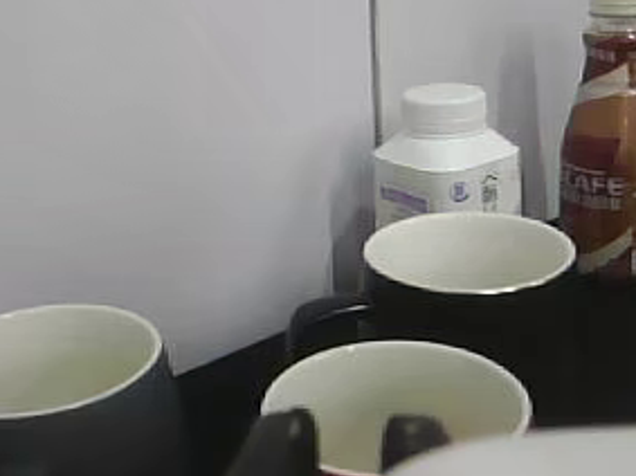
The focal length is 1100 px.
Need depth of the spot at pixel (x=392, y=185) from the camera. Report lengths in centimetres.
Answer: About 51.3 centimetres
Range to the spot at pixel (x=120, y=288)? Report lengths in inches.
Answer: About 19.2 inches
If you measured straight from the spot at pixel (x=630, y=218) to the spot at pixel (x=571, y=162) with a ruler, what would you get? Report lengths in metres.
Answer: About 0.042 metres
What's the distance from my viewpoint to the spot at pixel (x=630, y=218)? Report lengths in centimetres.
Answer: About 57.1 centimetres
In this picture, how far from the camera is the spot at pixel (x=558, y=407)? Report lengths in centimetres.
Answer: About 41.6 centimetres
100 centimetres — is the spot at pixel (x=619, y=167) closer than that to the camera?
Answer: Yes
